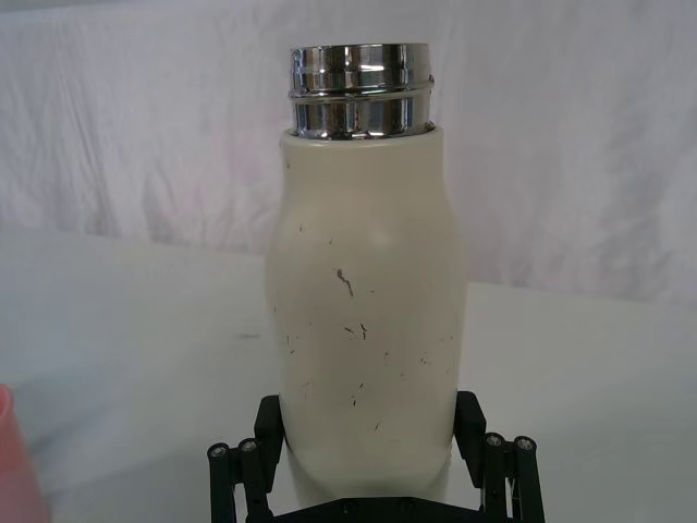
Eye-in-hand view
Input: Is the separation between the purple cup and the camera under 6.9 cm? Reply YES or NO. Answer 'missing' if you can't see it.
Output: missing
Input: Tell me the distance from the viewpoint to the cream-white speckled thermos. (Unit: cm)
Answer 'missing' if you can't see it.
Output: About 12.3 cm.
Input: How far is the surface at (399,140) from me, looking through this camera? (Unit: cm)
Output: About 11.0 cm.
